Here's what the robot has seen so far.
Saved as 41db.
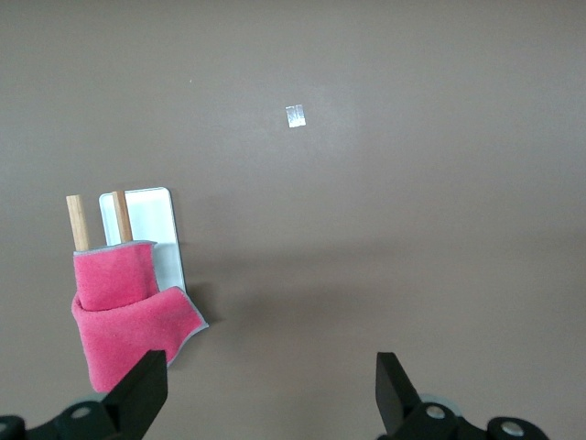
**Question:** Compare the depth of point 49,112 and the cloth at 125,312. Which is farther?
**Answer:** point 49,112

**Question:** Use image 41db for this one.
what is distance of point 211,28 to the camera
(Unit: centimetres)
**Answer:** 50.6

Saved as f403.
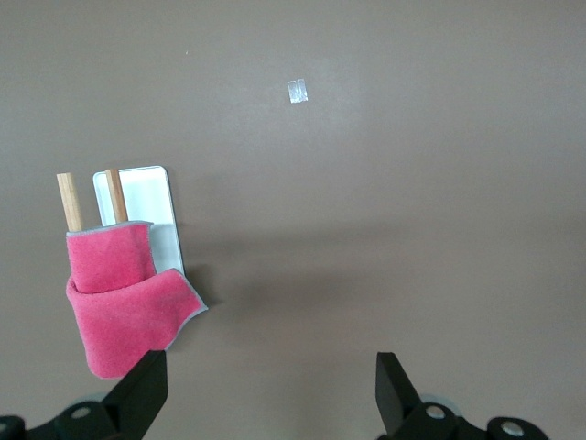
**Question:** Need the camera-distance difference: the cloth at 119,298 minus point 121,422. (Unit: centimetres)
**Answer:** 30.0

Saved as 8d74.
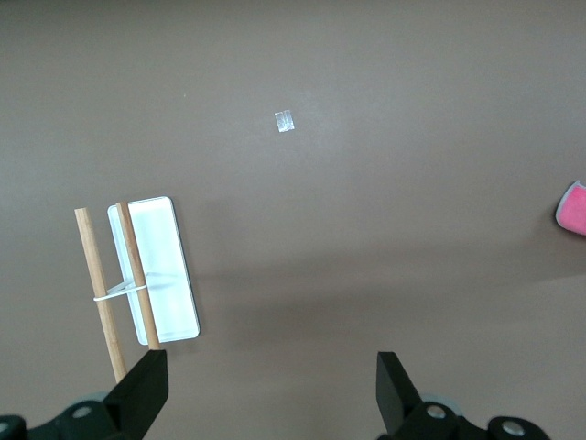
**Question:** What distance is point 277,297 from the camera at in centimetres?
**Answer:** 58.5

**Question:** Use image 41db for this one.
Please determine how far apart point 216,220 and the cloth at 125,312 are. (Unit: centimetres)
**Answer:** 18.2

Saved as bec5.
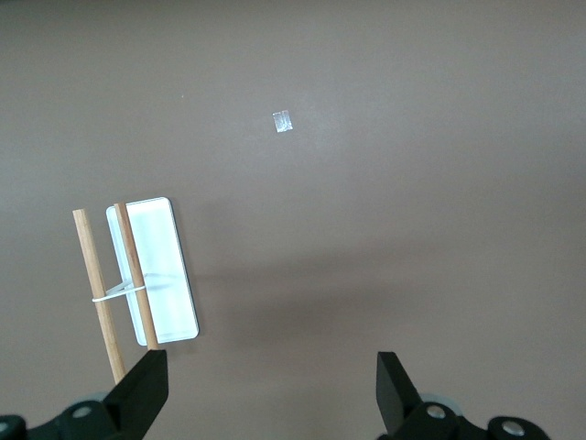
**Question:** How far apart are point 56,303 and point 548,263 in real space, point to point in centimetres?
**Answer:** 81.7

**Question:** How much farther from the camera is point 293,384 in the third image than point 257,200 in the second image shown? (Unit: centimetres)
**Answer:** 7.9

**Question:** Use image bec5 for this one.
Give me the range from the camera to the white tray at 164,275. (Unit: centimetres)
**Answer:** 58.2

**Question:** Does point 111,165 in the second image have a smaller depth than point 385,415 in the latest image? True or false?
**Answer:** False

